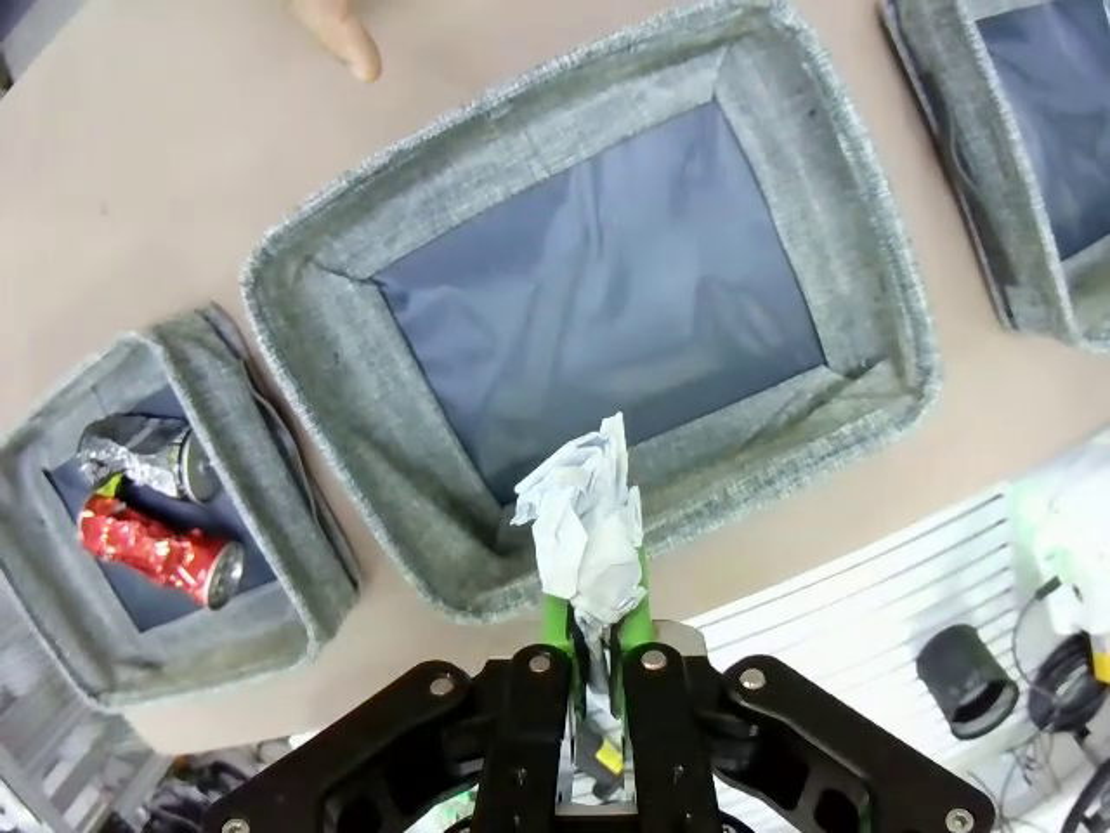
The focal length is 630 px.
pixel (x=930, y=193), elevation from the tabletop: 0.0 cm
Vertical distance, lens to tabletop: 34.5 cm
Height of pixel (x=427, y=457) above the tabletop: 2.0 cm
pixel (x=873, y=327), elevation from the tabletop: 2.2 cm
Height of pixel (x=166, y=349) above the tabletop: 7.2 cm
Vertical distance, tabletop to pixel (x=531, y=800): 28.8 cm
